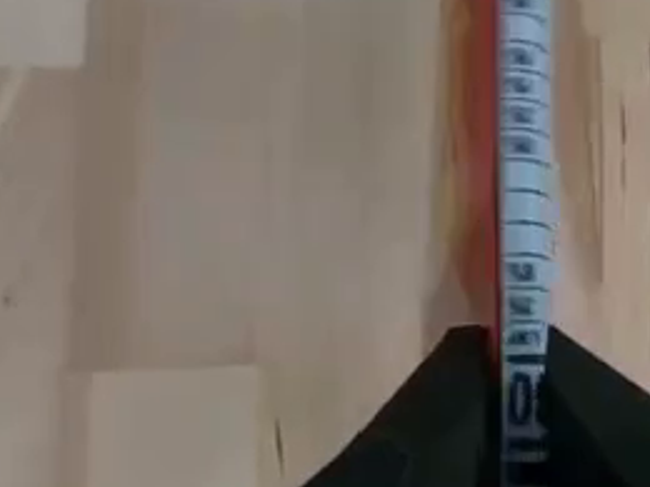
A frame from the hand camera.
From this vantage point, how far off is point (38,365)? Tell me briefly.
8.3 inches or so.
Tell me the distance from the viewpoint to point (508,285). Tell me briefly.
3.6 inches.
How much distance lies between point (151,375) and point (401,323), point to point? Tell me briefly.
The distance is about 2.5 inches.
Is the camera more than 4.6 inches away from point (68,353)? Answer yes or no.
Yes.
